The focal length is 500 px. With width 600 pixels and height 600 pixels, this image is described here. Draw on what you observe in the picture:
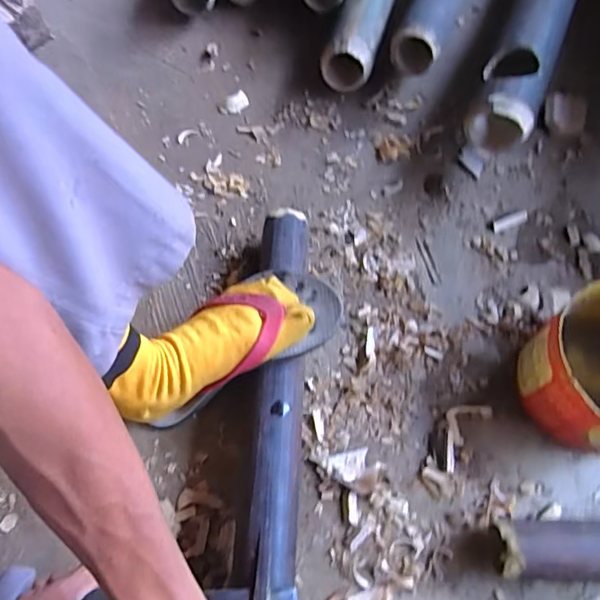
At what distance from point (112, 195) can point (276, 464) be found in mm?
264

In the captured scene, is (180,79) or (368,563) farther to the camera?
(180,79)

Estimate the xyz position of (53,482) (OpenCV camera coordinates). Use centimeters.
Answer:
(-11.5, 8.5, 21.9)

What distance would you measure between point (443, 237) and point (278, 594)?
0.437 meters

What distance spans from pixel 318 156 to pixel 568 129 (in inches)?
12.43

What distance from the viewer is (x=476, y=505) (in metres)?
0.494

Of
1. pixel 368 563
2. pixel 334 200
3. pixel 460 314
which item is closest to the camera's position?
pixel 368 563

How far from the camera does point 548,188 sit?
2.154 feet

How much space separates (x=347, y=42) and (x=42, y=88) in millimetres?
490

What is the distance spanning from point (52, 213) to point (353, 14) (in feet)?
1.796

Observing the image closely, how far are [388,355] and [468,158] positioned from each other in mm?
285

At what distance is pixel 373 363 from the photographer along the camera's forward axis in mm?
546

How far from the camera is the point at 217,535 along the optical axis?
46.7 cm

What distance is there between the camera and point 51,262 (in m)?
0.276

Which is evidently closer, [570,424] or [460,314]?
[570,424]

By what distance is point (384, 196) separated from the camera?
650 millimetres

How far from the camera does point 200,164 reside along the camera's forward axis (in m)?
0.660

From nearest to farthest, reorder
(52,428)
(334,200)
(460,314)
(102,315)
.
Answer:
(52,428) < (102,315) < (460,314) < (334,200)

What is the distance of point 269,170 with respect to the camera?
658mm

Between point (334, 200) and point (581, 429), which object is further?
point (334, 200)

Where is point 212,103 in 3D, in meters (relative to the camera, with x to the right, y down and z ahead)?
(-0.120, -0.260, 0.701)

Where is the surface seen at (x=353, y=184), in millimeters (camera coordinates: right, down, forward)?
(64, -142, 656)

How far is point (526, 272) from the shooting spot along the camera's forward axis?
23.98 inches
